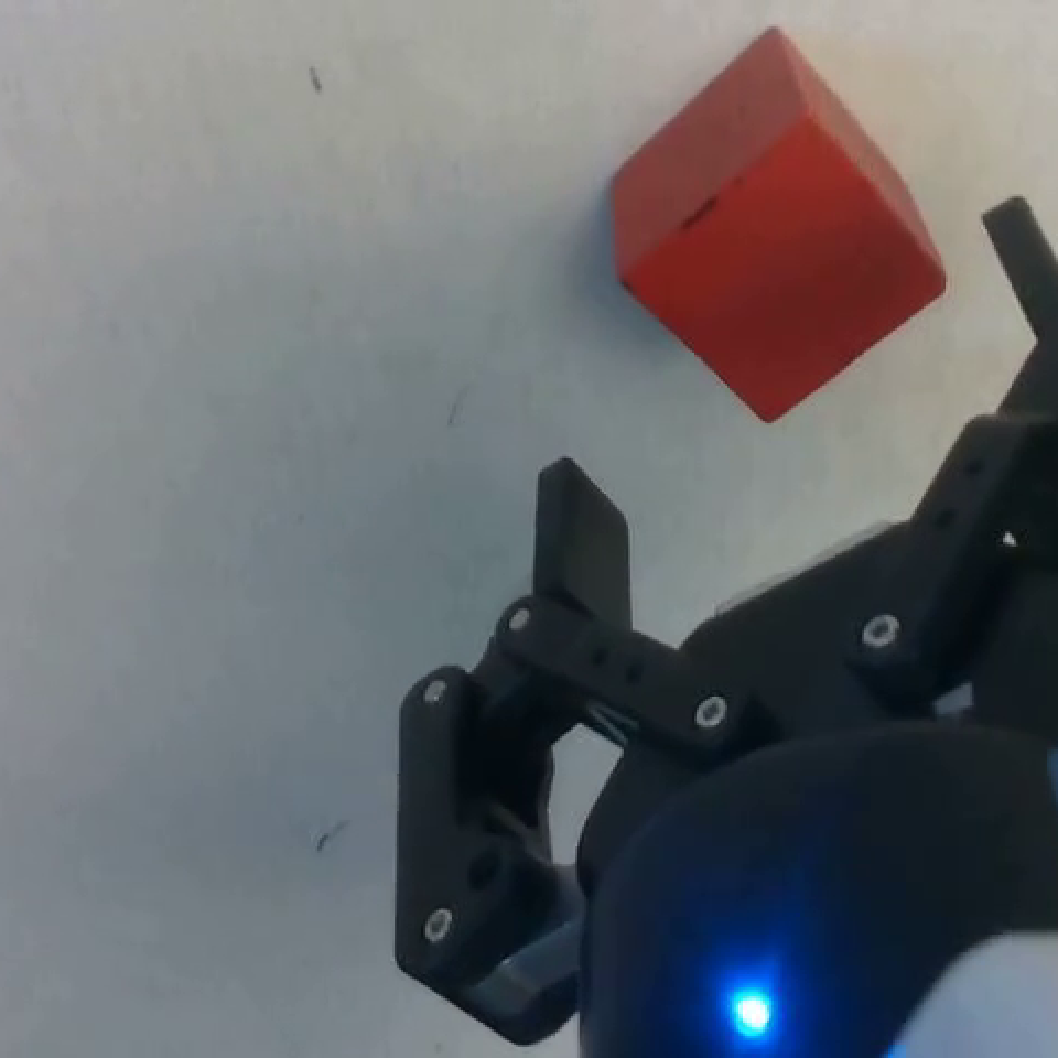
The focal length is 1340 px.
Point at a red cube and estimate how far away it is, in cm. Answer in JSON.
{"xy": [772, 241], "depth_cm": 26.0}
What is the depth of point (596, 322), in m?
0.329
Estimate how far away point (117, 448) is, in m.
0.347
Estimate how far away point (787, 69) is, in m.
0.263
